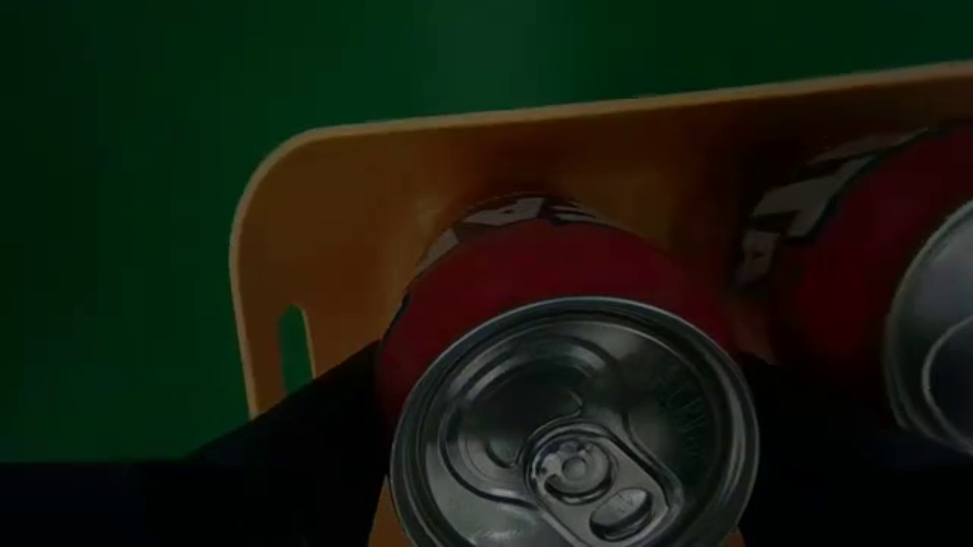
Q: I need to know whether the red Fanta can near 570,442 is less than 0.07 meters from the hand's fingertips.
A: Yes.
